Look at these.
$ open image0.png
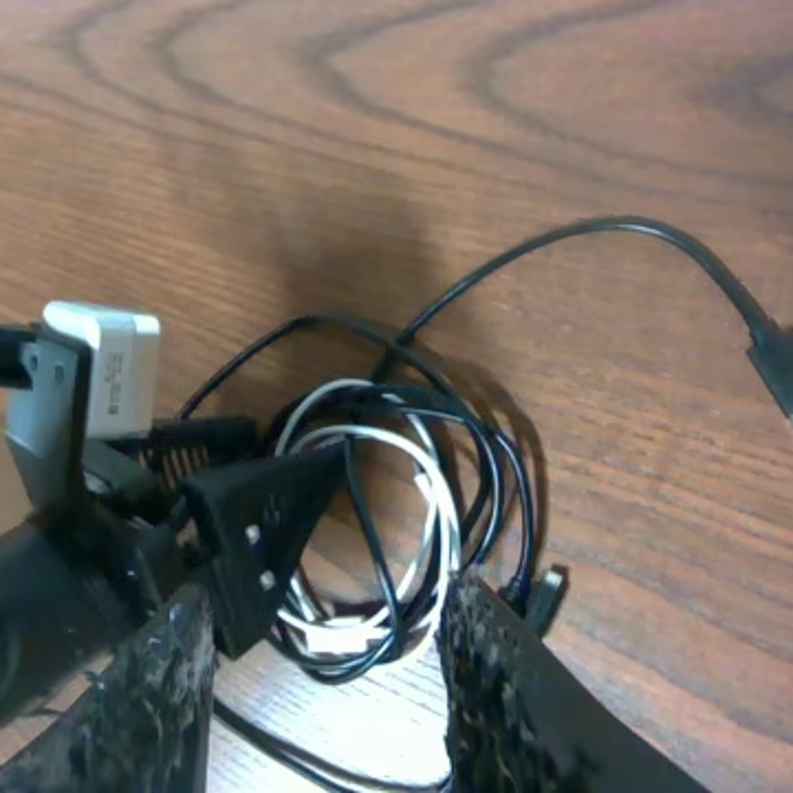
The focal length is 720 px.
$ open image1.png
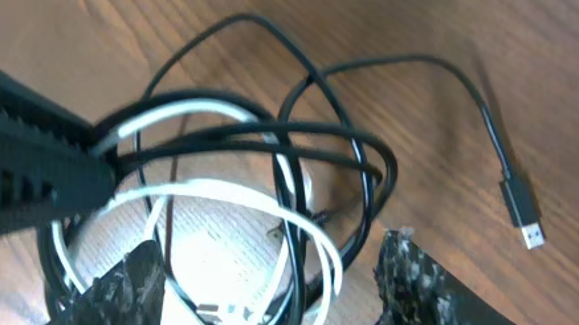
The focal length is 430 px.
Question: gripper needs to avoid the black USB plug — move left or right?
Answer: left

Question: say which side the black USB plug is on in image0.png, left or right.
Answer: right

